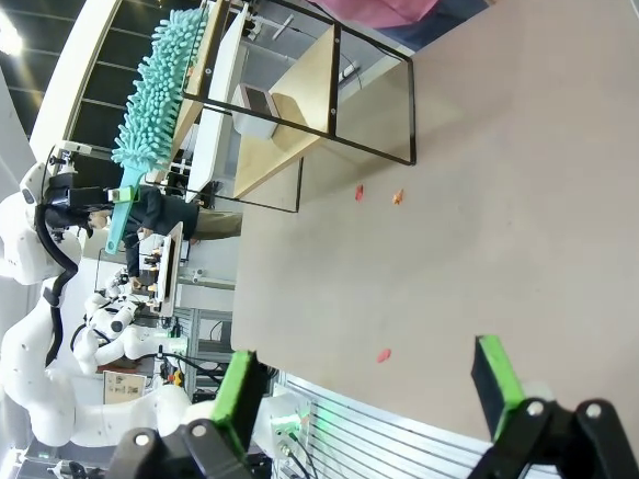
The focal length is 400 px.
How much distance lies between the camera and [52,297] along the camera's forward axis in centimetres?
63.3

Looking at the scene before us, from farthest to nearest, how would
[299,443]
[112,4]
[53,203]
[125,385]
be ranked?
[112,4] → [125,385] → [299,443] → [53,203]

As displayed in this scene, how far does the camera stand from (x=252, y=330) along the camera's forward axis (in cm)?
117.3

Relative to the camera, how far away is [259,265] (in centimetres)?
121.9

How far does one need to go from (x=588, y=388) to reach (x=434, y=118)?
44.6cm

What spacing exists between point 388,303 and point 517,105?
35.6 cm

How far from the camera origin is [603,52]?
325 mm

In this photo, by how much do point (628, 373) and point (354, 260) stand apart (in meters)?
0.527

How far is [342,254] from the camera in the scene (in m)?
0.785

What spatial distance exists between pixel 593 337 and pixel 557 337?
44mm

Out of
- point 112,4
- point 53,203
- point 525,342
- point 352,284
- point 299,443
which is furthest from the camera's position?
point 112,4

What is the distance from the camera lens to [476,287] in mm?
470

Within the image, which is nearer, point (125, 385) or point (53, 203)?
point (53, 203)

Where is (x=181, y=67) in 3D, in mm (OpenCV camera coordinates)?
(-197, -247, 512)

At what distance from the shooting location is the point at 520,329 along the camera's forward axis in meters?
0.399

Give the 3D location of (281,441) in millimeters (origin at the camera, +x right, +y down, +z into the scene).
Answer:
(-101, 542, 975)

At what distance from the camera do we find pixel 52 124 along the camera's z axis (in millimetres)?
3441

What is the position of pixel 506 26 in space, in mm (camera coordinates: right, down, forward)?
(266, -300, 465)

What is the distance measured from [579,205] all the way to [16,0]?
17.593 ft

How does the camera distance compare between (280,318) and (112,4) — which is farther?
(112,4)

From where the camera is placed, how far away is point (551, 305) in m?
0.367

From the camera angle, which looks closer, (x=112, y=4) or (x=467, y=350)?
(x=467, y=350)

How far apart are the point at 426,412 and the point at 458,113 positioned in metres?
0.429
